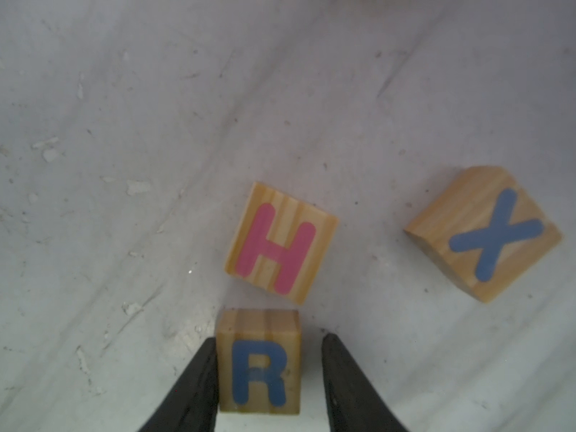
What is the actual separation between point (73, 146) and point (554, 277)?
18.7 cm

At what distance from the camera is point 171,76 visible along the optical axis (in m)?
0.084

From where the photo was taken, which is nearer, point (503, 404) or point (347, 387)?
point (347, 387)

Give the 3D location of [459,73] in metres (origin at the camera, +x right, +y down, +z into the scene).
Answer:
(0.058, -0.045, 0.087)

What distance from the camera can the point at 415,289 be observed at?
9.8 cm

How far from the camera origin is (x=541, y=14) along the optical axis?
0.279 feet

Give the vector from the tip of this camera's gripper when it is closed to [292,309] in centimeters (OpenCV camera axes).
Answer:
(0.8, -1.4, 0.2)

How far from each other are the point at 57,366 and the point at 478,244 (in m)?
0.170

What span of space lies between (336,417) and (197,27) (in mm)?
133

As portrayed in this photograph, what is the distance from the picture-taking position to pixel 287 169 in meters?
0.090

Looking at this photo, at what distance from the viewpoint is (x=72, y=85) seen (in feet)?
0.273

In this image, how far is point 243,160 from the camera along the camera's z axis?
89 millimetres

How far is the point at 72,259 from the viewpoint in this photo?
9.3cm

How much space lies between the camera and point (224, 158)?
8.9 centimetres

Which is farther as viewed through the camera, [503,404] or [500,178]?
[503,404]

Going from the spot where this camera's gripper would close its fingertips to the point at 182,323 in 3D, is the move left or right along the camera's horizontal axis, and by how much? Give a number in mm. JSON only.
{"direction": "left", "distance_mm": 37}

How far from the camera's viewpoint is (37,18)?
80mm

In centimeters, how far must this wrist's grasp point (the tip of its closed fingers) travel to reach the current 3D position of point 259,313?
1.4

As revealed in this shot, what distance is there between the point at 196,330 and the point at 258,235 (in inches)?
2.03

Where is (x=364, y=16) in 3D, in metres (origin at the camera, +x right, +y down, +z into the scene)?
(0.025, -0.063, 0.083)

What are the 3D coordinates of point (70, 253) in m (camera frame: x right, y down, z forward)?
(-0.089, 0.015, 0.092)

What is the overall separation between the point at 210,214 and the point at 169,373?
0.220ft

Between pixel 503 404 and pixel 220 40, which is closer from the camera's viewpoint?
pixel 220 40

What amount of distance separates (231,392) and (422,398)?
7.8 cm

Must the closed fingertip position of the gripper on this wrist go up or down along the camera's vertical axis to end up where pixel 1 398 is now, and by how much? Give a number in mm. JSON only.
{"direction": "down", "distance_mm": 29}
